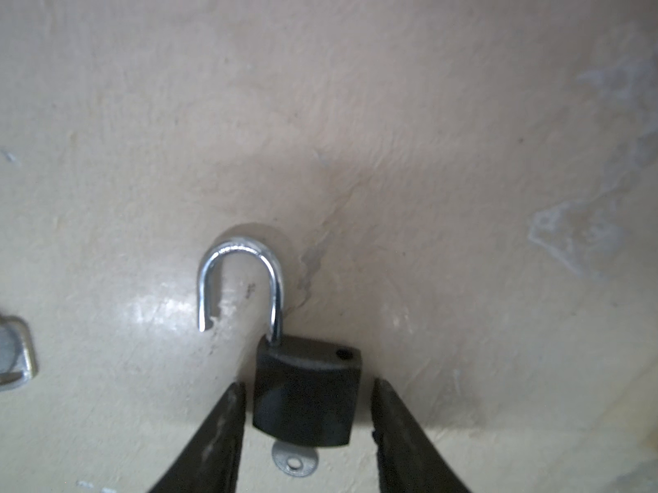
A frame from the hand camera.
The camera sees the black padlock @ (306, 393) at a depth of 8.3cm.
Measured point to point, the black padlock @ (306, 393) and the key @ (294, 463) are 3.9cm apart.
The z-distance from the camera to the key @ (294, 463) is 10.2cm.
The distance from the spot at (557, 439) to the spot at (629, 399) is 2.7cm.
